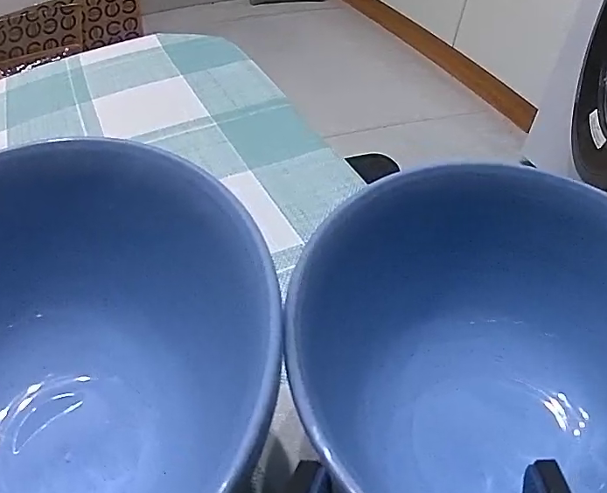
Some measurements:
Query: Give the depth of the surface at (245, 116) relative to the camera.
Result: Depth: 0.381 m.
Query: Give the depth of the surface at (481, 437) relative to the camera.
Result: Depth: 0.193 m.
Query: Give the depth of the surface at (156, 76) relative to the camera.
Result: Depth: 0.427 m.
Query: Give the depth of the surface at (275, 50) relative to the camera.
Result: Depth: 1.517 m.
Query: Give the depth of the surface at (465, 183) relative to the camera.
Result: Depth: 0.203 m.
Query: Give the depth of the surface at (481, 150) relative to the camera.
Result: Depth: 1.192 m.
